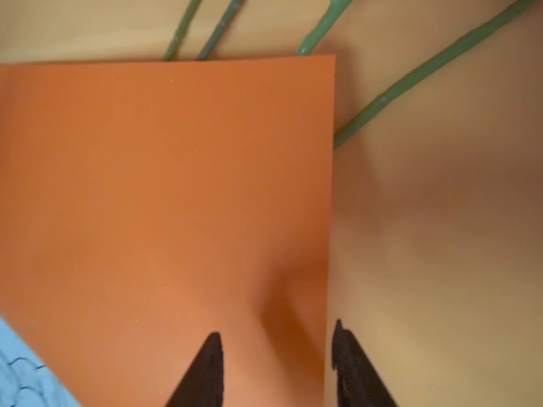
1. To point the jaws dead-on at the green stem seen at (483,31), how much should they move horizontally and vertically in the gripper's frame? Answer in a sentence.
To point right at the green stem seen at (483,31), I need to shift 8.9 cm right and 7.5 cm up.
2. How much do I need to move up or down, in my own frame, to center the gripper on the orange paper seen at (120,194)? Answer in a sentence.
To bring the jaws onto the orange paper vertically in the wrist view, the gripper should travel 1.1 cm up.
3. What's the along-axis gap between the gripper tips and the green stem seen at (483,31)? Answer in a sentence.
In the pointing direction, the distance still to close between the jaws and the green stem seen at (483,31) is 8.3 cm.
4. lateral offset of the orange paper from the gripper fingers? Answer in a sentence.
With respect to the gripper tips, the lateral displacement of the orange paper is 7.1 cm left.
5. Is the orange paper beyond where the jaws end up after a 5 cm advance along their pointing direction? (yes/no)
yes
